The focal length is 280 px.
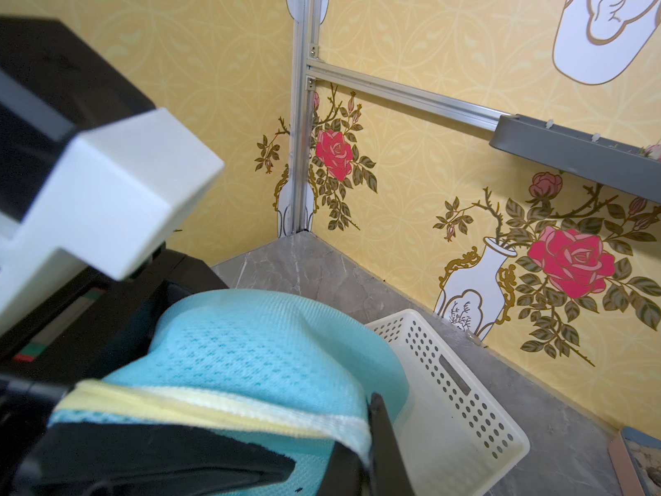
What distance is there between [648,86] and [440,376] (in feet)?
1.576

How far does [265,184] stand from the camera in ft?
2.519

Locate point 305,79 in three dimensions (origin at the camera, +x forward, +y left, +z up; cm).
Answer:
(67.6, 5.6, 37.4)

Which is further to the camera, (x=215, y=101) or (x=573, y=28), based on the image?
(x=215, y=101)

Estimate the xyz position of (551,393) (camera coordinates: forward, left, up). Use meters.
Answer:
(0.496, -0.432, -0.264)

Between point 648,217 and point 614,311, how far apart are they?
0.498 feet

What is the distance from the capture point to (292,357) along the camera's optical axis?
91 millimetres

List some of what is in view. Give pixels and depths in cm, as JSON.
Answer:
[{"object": "basket", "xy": [450, 373], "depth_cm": 43.0}, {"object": "laundry bag", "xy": [256, 343], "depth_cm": 9.2}]

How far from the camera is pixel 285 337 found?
0.317ft

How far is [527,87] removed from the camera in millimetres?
409

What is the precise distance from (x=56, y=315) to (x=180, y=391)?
60 mm

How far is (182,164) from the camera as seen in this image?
7.4cm

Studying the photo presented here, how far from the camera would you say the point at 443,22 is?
18.27 inches

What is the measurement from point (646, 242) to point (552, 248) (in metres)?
0.117

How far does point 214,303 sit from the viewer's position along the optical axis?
10.7 centimetres

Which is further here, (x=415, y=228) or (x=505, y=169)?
(x=415, y=228)

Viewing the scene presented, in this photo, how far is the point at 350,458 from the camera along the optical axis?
0.224ft

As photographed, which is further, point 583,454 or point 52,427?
point 583,454
